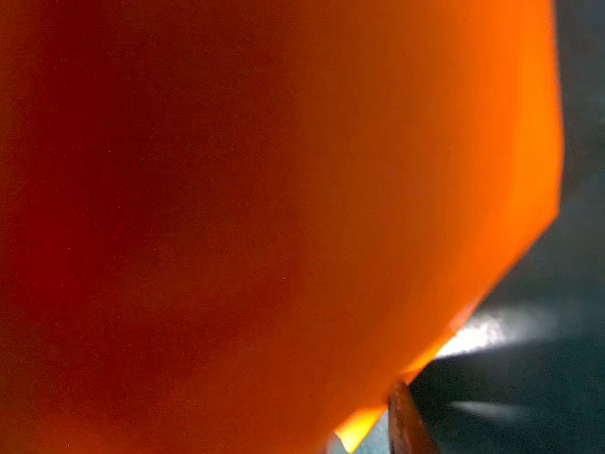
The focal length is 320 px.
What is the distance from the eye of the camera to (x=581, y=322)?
59 mm

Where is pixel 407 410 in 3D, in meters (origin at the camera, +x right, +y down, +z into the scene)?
(0.027, 0.044, 0.078)

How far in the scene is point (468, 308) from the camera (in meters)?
0.081

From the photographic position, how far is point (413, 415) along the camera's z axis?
0.251 feet

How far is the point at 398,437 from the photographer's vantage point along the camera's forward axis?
7.4 cm

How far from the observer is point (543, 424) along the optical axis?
2.64 inches

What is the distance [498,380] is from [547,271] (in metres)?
0.030

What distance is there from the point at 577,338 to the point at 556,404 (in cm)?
1.6

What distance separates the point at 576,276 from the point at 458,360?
36 millimetres

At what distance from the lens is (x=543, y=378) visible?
0.066 m

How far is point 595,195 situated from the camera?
0.053 m

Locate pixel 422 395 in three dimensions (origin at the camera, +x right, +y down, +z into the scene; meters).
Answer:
(0.036, 0.047, 0.090)

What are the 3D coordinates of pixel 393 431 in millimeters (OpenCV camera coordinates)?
(24, 49, 79)

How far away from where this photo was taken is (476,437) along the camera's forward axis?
0.078 m

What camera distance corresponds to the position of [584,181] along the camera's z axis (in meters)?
0.053
